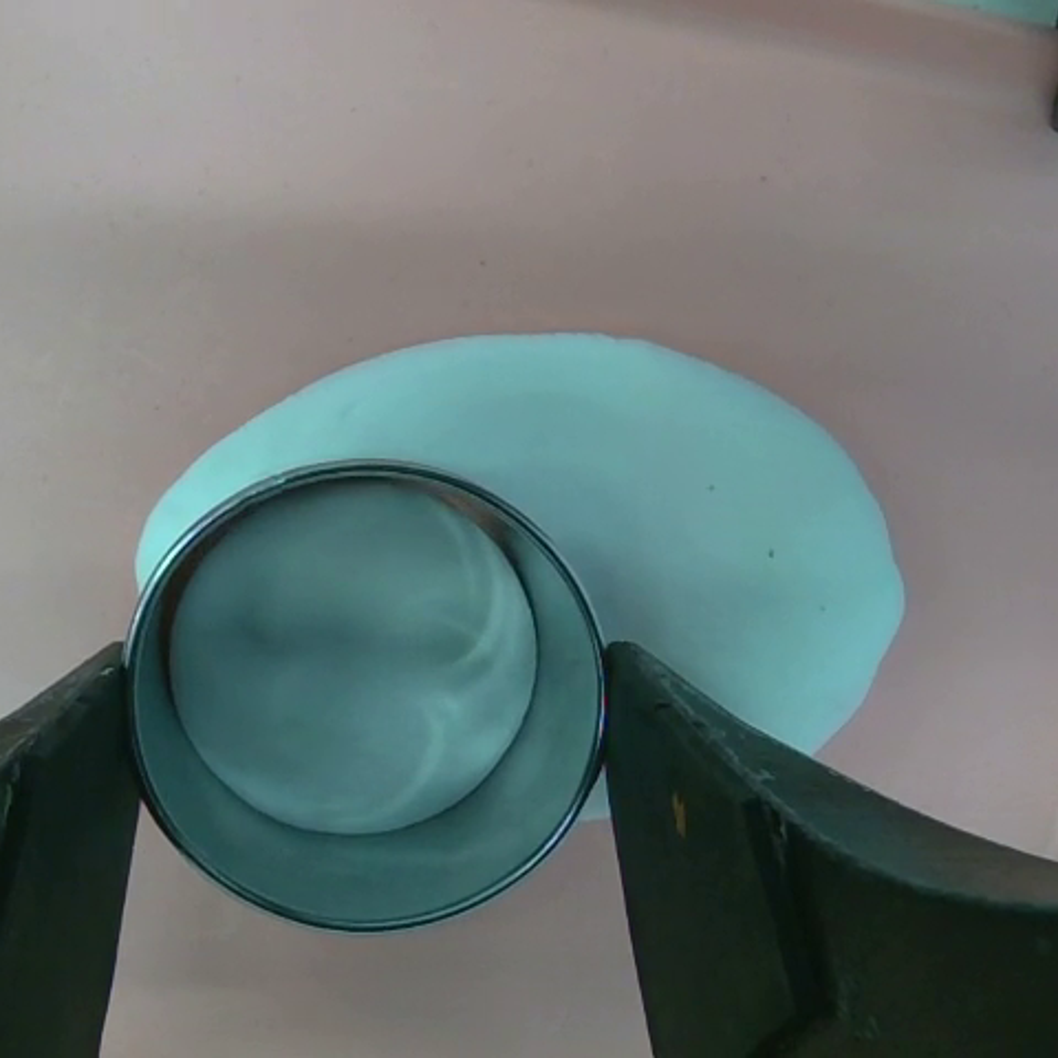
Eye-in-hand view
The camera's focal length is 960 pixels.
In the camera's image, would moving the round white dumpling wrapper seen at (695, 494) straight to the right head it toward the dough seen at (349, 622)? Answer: No.
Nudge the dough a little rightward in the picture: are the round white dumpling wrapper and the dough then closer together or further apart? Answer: Closer together.
